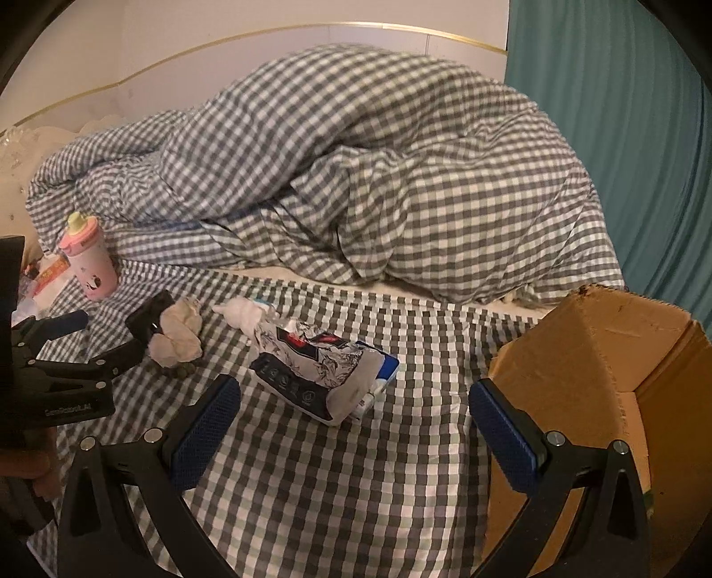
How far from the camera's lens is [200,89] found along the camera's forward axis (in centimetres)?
87.4

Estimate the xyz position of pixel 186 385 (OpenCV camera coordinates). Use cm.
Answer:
(-18.5, 9.5, 24.8)

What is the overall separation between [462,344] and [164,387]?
342 millimetres

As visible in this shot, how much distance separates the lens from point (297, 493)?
0.598ft

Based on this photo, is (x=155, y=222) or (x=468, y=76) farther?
(x=155, y=222)

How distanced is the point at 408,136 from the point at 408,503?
1.275ft

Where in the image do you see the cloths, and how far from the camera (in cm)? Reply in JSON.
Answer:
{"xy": [176, 338], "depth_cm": 25.1}

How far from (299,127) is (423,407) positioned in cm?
33.1

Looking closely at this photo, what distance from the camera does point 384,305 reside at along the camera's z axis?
1.143ft

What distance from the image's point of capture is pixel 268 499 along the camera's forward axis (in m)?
0.174

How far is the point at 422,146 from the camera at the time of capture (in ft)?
0.975

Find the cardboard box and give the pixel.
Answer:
(623, 369)

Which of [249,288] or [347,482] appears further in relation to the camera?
[249,288]

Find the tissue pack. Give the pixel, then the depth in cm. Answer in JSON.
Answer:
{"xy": [325, 374], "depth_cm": 21.3}

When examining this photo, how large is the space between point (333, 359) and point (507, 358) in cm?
14.9

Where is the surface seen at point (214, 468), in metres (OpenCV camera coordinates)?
(-0.127, 0.152, 0.187)

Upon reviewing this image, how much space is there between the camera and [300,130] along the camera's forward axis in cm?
26.8

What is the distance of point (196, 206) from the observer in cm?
33.4

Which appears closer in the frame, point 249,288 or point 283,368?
point 283,368

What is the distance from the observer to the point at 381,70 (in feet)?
0.800
